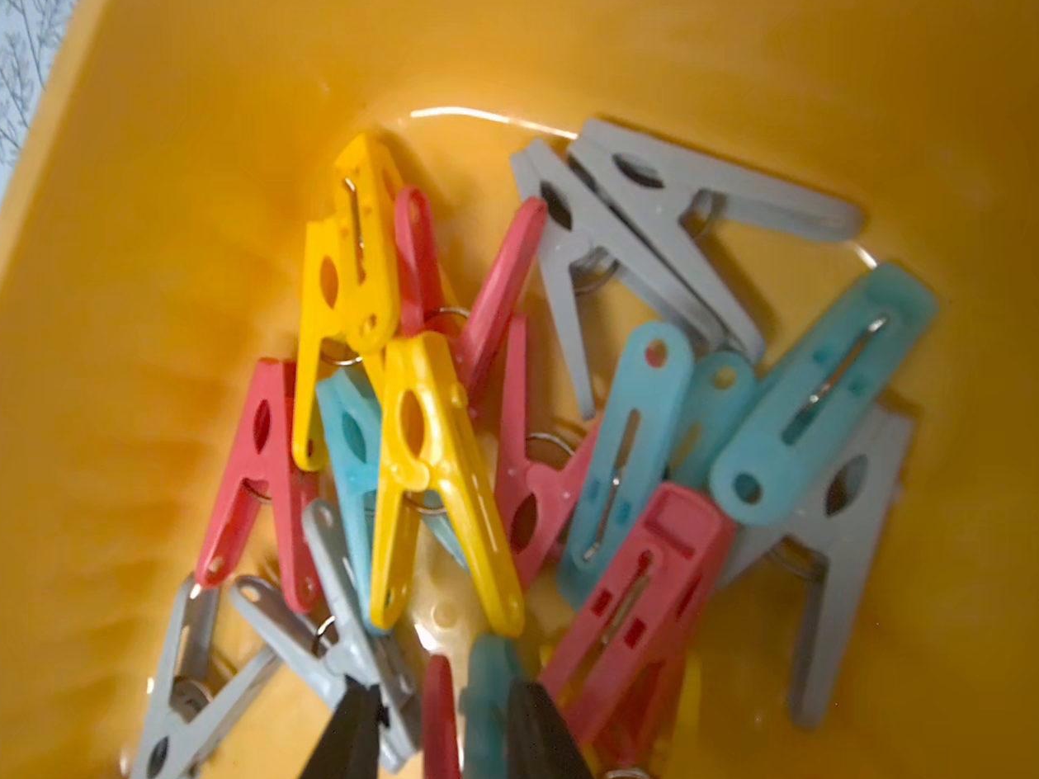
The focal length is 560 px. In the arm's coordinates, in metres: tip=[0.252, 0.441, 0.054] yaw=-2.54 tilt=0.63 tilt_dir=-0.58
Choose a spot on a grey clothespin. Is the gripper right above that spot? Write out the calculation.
Grey clothespin: at (189, 719)
Spot straight below the gripper: (465, 683)
Gap right in the image ≈ -0.073 m
Gap up in the image ≈ -0.020 m
Image right, in the arm's axes = (cos(yaw), sin(yaw)) = (cos(-2.54), sin(-2.54)) = (-0.824, -0.566)
Image up, in the arm's axes = (-sin(yaw), cos(yaw)) = (0.566, -0.824)
Move = gap right × image right + gap up × image up = -0.073 × (-0.824, -0.566) + (-0.020) × (0.566, -0.824) = (0.049, 0.058) m
Goal = tip + move = (0.252, 0.441) + (0.049, 0.058) = (0.301, 0.499) m
Distance to move = √(0.049² + 0.058²) = 0.076 m
Lined up (within 0.02 m)? 0.076 ≥ 0.02, so no
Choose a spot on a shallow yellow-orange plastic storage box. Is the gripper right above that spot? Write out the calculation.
Shallow yellow-orange plastic storage box: at (981, 65)
Spot straight below the gripper: (465, 683)
Gap right in the image ≈ 0.080 m
Gap up in the image ≈ 0.093 m
Image right, in the arm's axes = (cos(yaw), sin(yaw)) = (cos(-2.54), sin(-2.54)) = (-0.824, -0.566)
Image up, in the arm's axes = (-sin(yaw), cos(yaw)) = (0.566, -0.824)
Move = gap right × image right + gap up × image up = 0.080 × (-0.824, -0.566) + 0.093 × (0.566, -0.824) = (-0.013, -0.122) m
Goal = tip + move = (0.252, 0.441) + (-0.013, -0.122) = (0.239, 0.319) m
Distance to move = √((-0.013)² + (-0.122)²) = 0.123 m
Lined up (within 0.02 m)? 0.123 ≥ 0.02, so no
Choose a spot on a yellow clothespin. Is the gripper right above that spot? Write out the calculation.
Yellow clothespin: at (431, 457)
Spot straight below the gripper: (465, 683)
Gap right in the image ≈ -0.005 m
Gap up in the image ≈ 0.041 m
Image right, in the arm's axes = (cos(yaw), sin(yaw)) = (cos(-2.54), sin(-2.54)) = (-0.824, -0.566)
Image up, in the arm's axes = (-sin(yaw), cos(yaw)) = (0.566, -0.824)
Move = gap right × image right + gap up × image up = -0.005 × (-0.824, -0.566) + 0.041 × (0.566, -0.824) = (0.027, -0.031) m
Goal = tip + move = (0.252, 0.441) + (0.027, -0.031) = (0.279, 0.410) m
Distance to move = √(0.027² + (-0.031)²) = 0.041 m
Lined up (within 0.02 m)? 0.041 ≥ 0.02, so no
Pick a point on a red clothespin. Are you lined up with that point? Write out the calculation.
Red clothespin: at (261, 478)
Spot straight below the gripper: (465, 683)
Gap right in the image ≈ -0.051 m
Gap up in the image ≈ 0.036 m
Image right, in the arm's axes = (cos(yaw), sin(yaw)) = (cos(-2.54), sin(-2.54)) = (-0.824, -0.566)
Image up, in the arm's axes = (-sin(yaw), cos(yaw)) = (0.566, -0.824)
Move = gap right × image right + gap up × image up = -0.051 × (-0.824, -0.566) + 0.036 × (0.566, -0.824) = (0.062, -0.001) m
Goal = tip + move = (0.252, 0.441) + (0.062, -0.001) = (0.314, 0.440) m
Distance to move = √(0.062² + (-0.001)²) = 0.062 m
Lined up (within 0.02 m)? 0.062 ≥ 0.02, so no
